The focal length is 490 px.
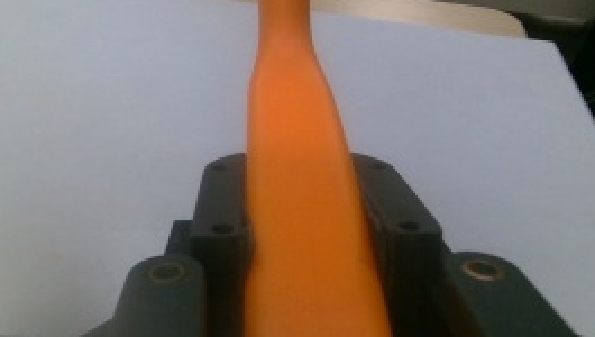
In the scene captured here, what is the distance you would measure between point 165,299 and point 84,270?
11.6cm

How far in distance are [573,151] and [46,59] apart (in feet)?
0.924

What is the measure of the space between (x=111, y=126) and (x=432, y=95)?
170 mm

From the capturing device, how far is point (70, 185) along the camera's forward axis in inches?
7.68

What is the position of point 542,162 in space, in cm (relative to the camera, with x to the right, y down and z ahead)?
(11.3, -0.3, 23.9)

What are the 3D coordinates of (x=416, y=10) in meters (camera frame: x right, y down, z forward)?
(0.094, -0.127, 0.400)

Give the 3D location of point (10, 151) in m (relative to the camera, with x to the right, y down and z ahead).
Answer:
(-0.128, -0.007, 0.206)

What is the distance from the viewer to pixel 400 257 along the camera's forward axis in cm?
8.1

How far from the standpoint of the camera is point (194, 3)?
33.8 cm

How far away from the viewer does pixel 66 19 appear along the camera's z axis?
30.4 cm

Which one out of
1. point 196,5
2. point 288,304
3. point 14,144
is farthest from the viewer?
point 196,5

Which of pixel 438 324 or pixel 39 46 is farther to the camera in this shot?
pixel 39 46

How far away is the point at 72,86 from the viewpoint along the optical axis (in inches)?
9.75

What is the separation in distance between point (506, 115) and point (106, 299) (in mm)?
215

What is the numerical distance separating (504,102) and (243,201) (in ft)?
0.729

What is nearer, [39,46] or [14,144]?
[14,144]

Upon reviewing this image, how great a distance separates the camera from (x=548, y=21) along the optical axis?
1.338m

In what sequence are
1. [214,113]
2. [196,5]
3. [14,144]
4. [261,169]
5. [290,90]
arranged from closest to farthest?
[261,169]
[290,90]
[14,144]
[214,113]
[196,5]

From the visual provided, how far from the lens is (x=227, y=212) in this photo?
0.086 metres

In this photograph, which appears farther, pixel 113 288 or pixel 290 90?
pixel 113 288

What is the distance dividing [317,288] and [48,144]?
179 millimetres

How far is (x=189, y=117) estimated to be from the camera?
23.8 centimetres

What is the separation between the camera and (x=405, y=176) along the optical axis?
0.221m
